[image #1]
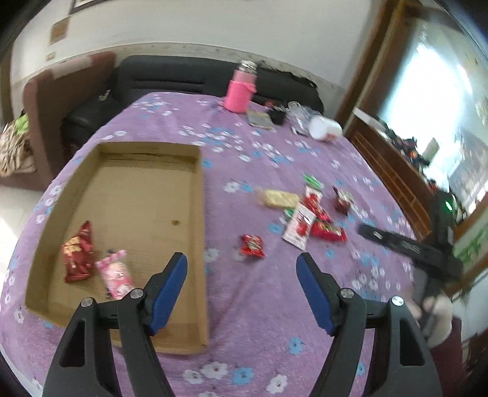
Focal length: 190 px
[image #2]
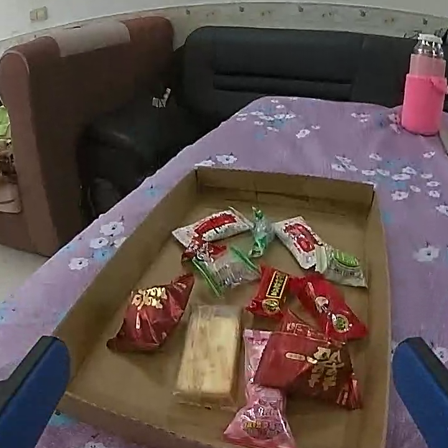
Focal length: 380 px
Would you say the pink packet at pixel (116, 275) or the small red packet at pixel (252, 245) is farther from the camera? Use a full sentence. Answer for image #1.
Of the two, the pink packet at pixel (116, 275) and the small red packet at pixel (252, 245), the farther is the small red packet.
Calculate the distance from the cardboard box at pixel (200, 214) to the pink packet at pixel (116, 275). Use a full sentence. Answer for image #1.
The vector from the cardboard box at pixel (200, 214) to the pink packet at pixel (116, 275) has a length of 4.9 in.
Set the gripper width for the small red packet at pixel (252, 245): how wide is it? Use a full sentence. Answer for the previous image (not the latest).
The span of the small red packet at pixel (252, 245) from edge to edge is 1.2 in.
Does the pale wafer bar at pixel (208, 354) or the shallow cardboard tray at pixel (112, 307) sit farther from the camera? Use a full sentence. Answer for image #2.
For the pale wafer bar at pixel (208, 354) versus the shallow cardboard tray at pixel (112, 307), the deeper object is the shallow cardboard tray.
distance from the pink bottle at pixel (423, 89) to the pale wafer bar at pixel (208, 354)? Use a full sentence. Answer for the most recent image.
As the crow flies, the pink bottle at pixel (423, 89) to the pale wafer bar at pixel (208, 354) is 23.6 in.
